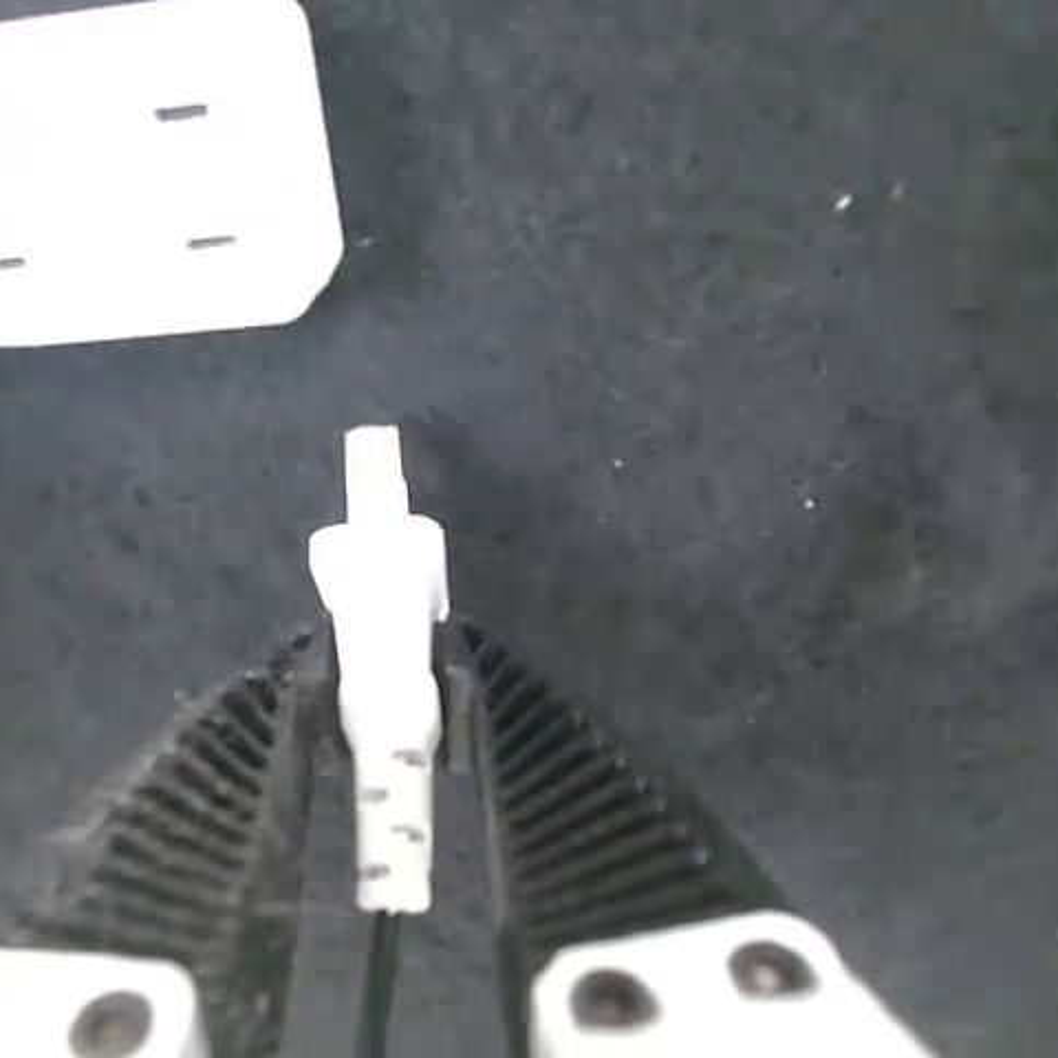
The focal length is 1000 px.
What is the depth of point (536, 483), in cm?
12.9
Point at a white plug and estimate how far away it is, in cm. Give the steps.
Pixel: (378, 580)
Endpoints: (368, 426), (403, 912)
Size in pixels = √((403 − 368)² + (912 − 426)²) = 487 px
Physical size ≈ 5.7 cm
Distance from the camera = focal length × physical size ÷ size in pixels = 1000 × 5.7 ÷ 487 = 11.7 cm
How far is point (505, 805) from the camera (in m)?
0.10
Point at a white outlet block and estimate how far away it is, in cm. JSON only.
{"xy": [58, 197], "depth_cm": 9.8}
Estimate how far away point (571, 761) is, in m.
0.10
